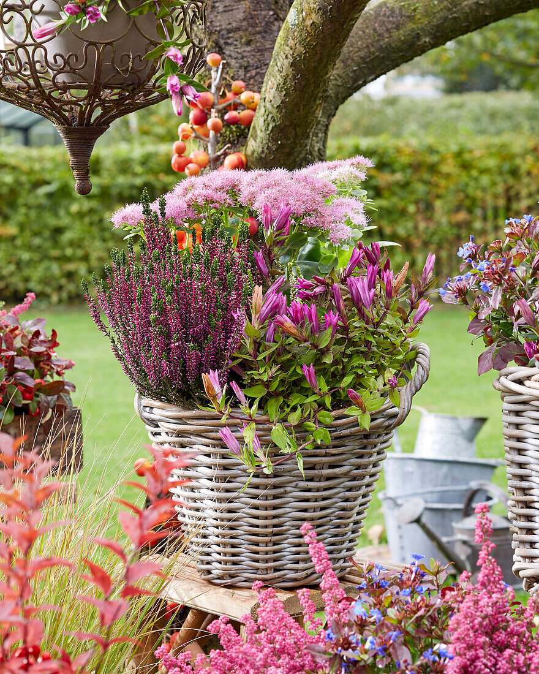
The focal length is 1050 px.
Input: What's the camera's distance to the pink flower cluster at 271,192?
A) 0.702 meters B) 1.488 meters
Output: B)
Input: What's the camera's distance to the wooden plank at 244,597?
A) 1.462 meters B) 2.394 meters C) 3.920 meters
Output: A)
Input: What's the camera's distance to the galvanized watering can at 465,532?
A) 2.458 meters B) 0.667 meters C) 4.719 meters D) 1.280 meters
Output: A)
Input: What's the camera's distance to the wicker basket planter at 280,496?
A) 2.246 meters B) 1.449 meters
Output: B)
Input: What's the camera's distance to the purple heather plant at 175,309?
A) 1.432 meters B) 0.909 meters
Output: A)
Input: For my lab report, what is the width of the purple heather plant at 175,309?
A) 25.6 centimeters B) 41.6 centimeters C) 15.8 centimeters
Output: A)
